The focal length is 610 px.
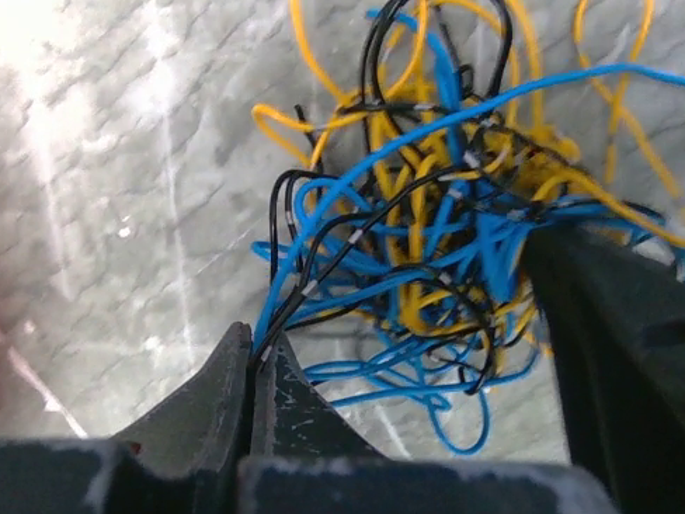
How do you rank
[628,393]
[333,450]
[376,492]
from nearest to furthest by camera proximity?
[376,492]
[333,450]
[628,393]

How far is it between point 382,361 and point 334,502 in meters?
0.143

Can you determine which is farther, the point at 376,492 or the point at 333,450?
the point at 333,450

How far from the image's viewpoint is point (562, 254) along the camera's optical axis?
128 mm

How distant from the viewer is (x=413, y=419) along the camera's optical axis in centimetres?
19.2

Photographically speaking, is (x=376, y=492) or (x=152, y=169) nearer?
(x=376, y=492)

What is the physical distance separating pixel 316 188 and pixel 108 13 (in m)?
0.061

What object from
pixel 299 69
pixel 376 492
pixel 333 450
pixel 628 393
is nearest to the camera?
pixel 376 492

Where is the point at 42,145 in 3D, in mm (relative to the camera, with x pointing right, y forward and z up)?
(-69, 133, 26)

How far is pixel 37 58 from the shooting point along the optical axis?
0.413ft

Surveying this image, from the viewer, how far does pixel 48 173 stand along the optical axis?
13.6cm

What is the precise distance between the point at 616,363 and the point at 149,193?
10.7 centimetres

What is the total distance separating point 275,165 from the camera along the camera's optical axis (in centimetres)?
14.8

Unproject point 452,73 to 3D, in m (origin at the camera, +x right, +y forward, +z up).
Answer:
(0.025, 0.144, 0.042)

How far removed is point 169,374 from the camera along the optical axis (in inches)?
6.49

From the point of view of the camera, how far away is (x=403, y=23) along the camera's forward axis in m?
0.142

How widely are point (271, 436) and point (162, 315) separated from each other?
0.285 ft

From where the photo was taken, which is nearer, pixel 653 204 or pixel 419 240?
pixel 419 240

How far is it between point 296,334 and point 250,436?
3.40 inches

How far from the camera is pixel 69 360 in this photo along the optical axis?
0.511 feet

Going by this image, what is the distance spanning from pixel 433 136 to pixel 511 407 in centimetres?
10.2

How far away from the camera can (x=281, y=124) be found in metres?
0.145

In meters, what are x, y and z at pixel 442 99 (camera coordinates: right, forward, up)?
(0.023, 0.143, 0.036)
